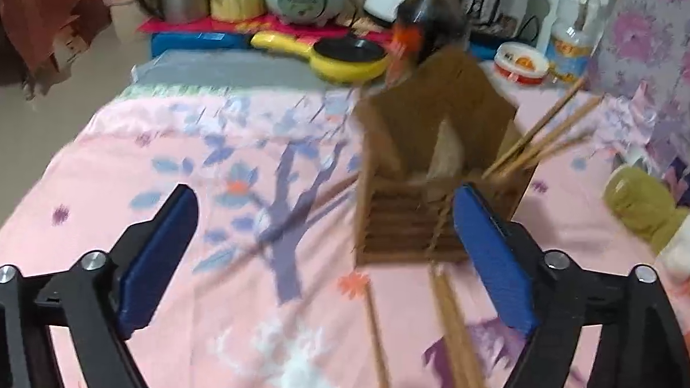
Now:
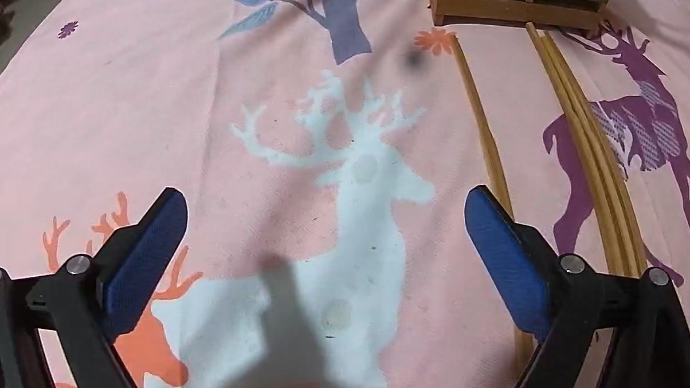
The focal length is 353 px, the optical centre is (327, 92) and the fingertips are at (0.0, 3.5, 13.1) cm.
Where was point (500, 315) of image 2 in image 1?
out of view
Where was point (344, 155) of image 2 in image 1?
[283, 368]
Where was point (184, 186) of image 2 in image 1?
[177, 376]
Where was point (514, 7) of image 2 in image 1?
[419, 253]
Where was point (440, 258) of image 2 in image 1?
out of view
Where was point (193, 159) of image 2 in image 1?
[182, 361]
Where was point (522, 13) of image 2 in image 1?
[426, 254]
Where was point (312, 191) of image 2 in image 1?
out of view
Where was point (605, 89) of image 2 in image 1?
[484, 311]
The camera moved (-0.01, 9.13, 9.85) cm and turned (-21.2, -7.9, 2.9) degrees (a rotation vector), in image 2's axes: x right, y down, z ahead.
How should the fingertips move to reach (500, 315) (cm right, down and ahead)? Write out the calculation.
Same point in image 1: out of view, so can't triangulate
Depth by eye ≈ 11.5 cm
Right of the camera ≈ 7.4 cm
Down from the camera ≈ 9.5 cm
Offset = (right, down, depth) - fingertips = (7.4, 9.5, 11.5) - (0.0, 3.5, 13.1) = (7.4, 6.0, -1.6) cm
If I closed now, would that point be between the fingertips? no
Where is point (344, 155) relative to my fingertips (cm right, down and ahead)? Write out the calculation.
Same point in image 1: (283, 368)
Lens distortion: too large to triangulate
Depth by eye ≈ 17.4 cm
Right of the camera = (x - centre x) * depth / focal length = (344 - 327) * 17.4 / 353 = 0.8 cm
Down from the camera = (y - centre y) * depth / focal length = (155 - 92) * 17.4 / 353 = 3.1 cm
Offset = (right, down, depth) - fingertips = (0.8, 3.1, 17.4) - (0.0, 3.5, 13.1) = (0.8, -0.4, 4.3) cm
If I closed now, would that point be between the fingertips? no
